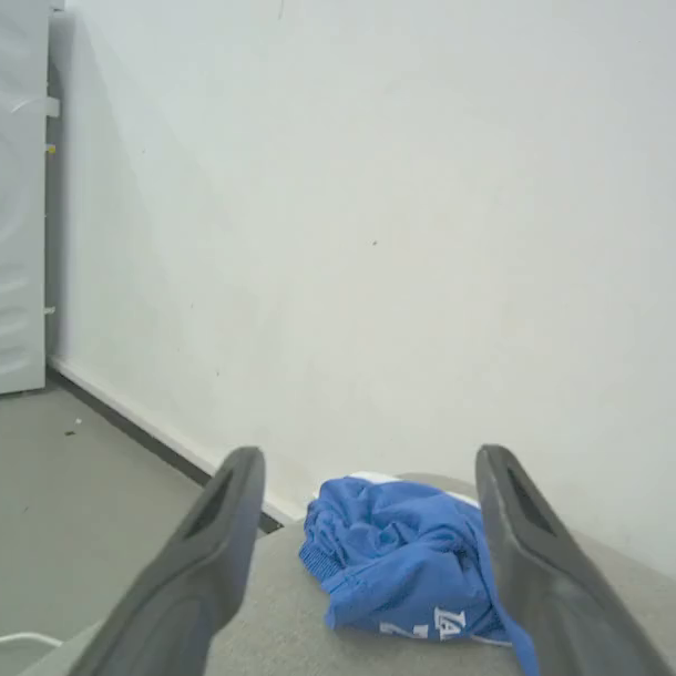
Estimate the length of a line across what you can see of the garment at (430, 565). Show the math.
Actual span ≈ 9.7 cm
Endpoints: (411, 637), (451, 493)
Span in pixels = √((451 - 411)² + (637 - 493)²) = 149 px
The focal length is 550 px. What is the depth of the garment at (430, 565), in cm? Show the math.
Depth = focal length · actual span / span in pixels = 550 · 9.7 / 149 = 35.8 cm
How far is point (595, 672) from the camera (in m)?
0.06
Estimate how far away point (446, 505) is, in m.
0.38
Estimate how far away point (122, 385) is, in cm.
126.8
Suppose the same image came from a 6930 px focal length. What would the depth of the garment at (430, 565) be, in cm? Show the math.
Depth = focal length · actual span / span in pixels = 6930 · 9.7 / 149 = 451.1 cm
